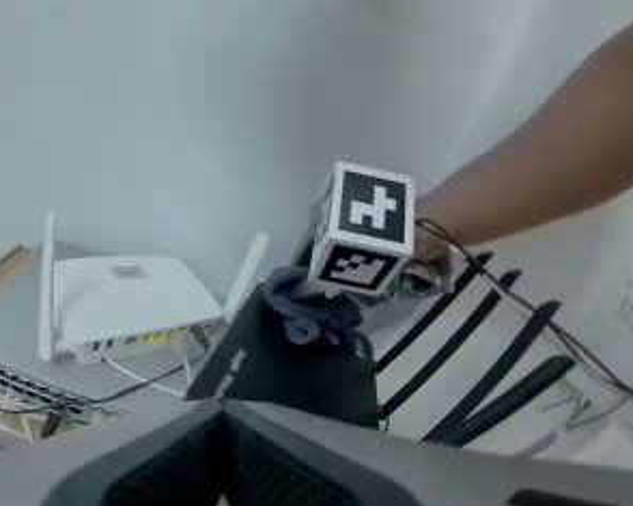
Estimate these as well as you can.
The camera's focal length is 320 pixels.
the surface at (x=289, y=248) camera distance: 46.9cm
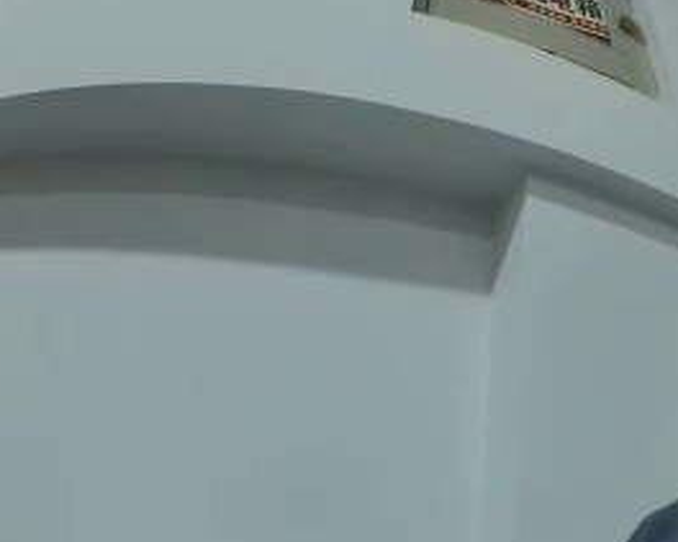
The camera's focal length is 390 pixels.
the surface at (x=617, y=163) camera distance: 46.6cm
